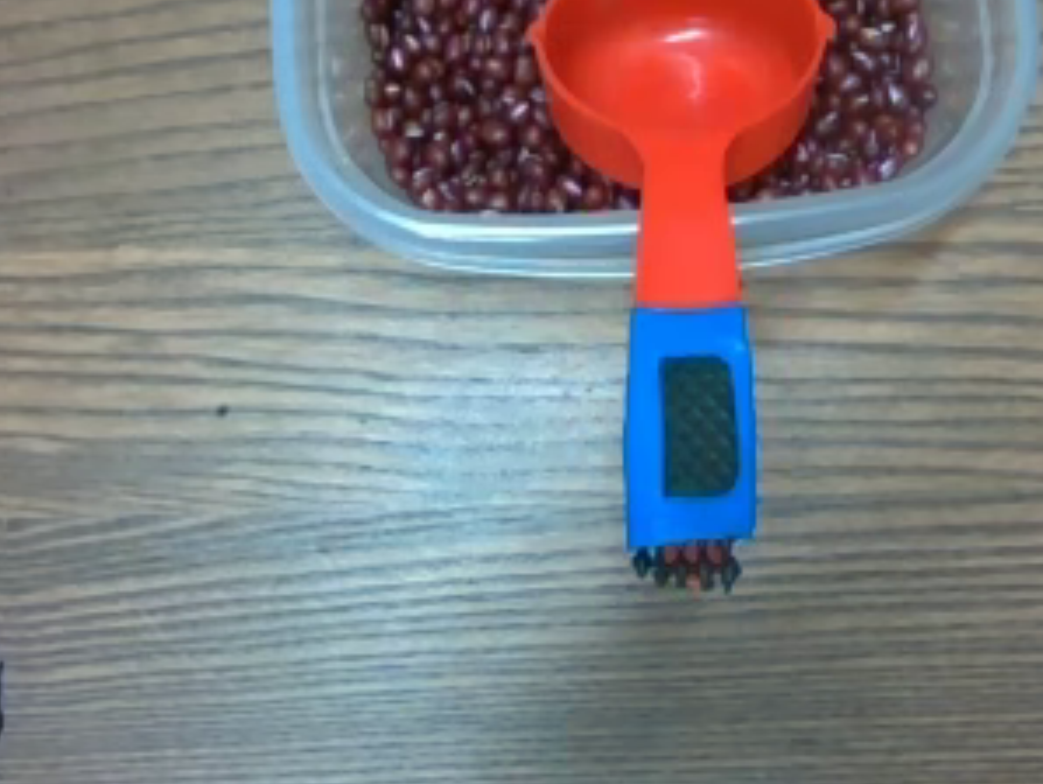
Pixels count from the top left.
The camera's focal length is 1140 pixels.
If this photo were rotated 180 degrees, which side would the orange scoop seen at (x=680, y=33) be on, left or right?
left
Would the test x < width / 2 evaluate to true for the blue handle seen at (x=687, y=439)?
no
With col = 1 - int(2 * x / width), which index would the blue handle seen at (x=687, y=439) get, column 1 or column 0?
column 0
